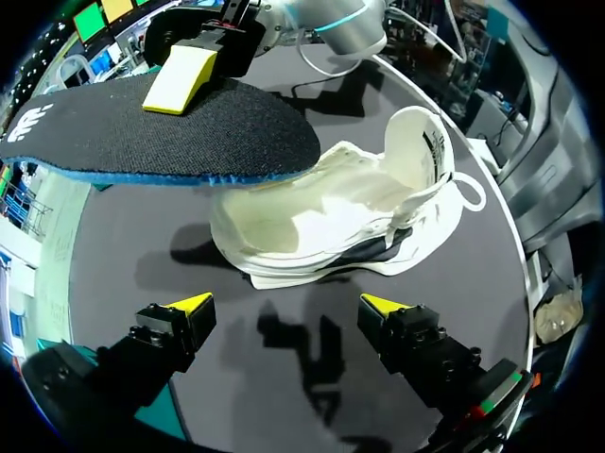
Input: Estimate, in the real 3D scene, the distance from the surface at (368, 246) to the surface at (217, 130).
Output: 0.137 m
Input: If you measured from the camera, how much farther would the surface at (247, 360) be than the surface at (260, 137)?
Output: 0.104 m
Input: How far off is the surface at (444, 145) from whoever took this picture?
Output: 0.078 m
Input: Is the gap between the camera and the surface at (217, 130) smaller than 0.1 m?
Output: Yes
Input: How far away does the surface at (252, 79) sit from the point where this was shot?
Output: 0.445 m
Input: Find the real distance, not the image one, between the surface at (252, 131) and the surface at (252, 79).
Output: 0.531 m
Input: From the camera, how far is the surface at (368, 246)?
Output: 0.157 m
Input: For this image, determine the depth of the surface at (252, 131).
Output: 0.080 m
